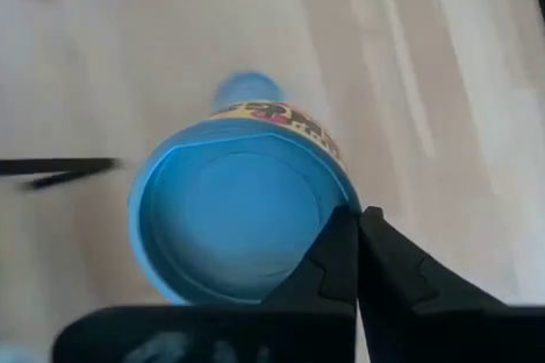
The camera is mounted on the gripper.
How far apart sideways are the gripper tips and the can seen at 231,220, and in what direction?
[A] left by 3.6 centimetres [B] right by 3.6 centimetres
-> A
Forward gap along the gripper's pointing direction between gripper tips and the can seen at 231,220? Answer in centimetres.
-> 0.9 centimetres.
